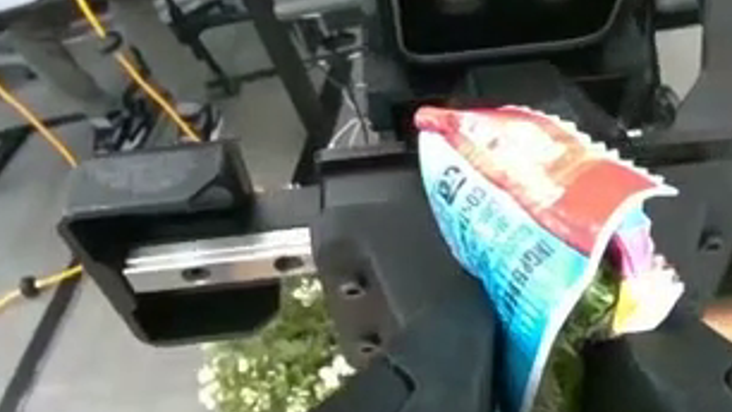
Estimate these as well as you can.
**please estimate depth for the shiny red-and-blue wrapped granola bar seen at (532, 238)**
85 mm

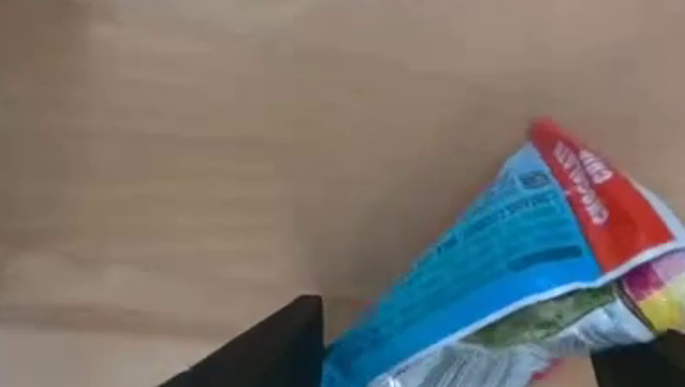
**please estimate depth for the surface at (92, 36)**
105 mm

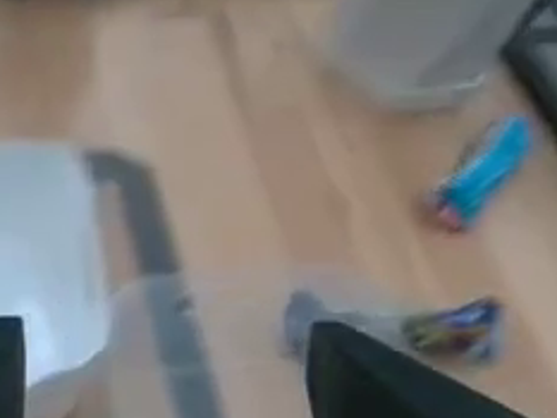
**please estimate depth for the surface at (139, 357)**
436 mm

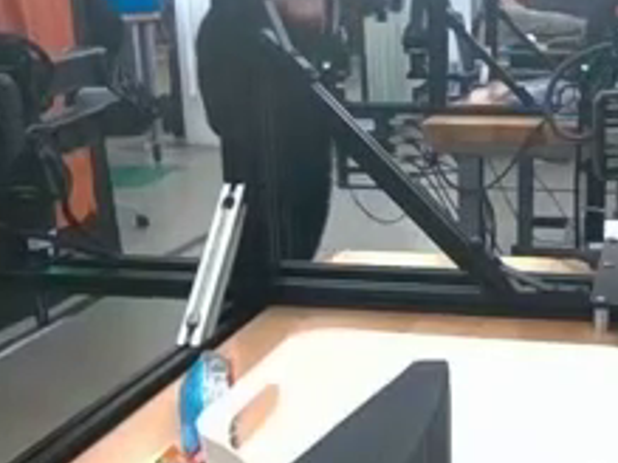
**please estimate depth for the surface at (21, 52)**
854 mm

